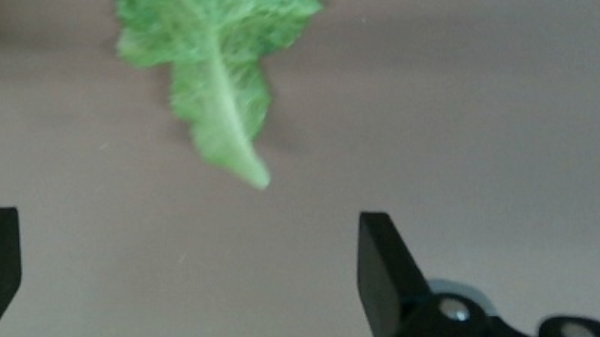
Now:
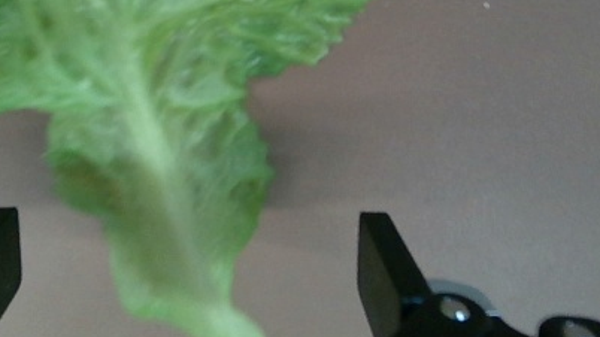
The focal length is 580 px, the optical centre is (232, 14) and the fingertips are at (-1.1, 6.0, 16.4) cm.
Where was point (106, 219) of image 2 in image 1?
[197, 113]
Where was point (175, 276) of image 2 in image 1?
[227, 140]
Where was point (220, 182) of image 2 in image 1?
[246, 99]
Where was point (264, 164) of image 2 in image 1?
[266, 94]
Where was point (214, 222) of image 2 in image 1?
[244, 116]
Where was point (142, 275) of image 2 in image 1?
[212, 139]
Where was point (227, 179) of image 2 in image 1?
[249, 98]
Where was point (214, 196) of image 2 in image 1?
[244, 104]
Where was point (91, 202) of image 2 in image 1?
[190, 105]
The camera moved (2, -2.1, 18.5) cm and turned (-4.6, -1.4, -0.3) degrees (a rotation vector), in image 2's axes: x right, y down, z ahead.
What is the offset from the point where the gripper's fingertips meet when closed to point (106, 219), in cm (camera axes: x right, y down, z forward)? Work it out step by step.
In image 1: (197, 113)
Lens distortion: small
With the camera's turn undone = (197, 113) rotated by (4.6, 1.4, 0.3) degrees = (211, 65)
Parallax in y = 65 - 219 = -154 px
Pixels from centre = 65 - 14 = 51 px
Depth = (focal length · move down - pixels from centre · move ahead) / parallax = (580 · (-2.1) - 51 · 18.5) / (-154) = (-1218 - 943.5) / (-154) = -2161.5 / (-154) = 14.0 cm
Right of the camera = (x - centre x) · depth / focal length = (106 - 232) · 14.0 / 580 = -3.0 cm
Down from the camera = (y - centre y) · depth / focal length = (219 - 14) · 14.0 / 580 = 4.9 cm
From the fingertips = (right, down, depth) - fingertips = (-3.0, 4.9, 14.0) - (-1.1, 6.0, 16.4) = (-1.9, -1.1, -2.4) cm
Between the fingers? maybe
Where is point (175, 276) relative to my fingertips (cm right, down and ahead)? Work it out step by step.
In image 1: (227, 140)
Lens distortion: small
With the camera's turn undone = (227, 140) rotated by (4.6, 1.4, 0.3) degrees = (241, 92)
Parallax in y = 92 - 276 = -184 px
Pixels from centre = 92 - 14 = 78 px
Depth = (focal length · move down - pixels from centre · move ahead) / parallax = (580 · (-2.1) - 78 · 18.5) / (-184) = (-1218 - 1443) / (-184) = -2661 / (-184) = 14.5 cm
Right of the camera = (x - centre x) · depth / focal length = (175 - 232) · 14.5 / 580 = -1.4 cm
Down from the camera = (y - centre y) · depth / focal length = (276 - 14) · 14.5 / 580 = 6.5 cm
From the fingertips = (right, down, depth) - fingertips = (-1.4, 6.5, 14.5) - (-1.1, 6.0, 16.4) = (-0.3, 0.5, -1.9) cm
Between the fingers? yes
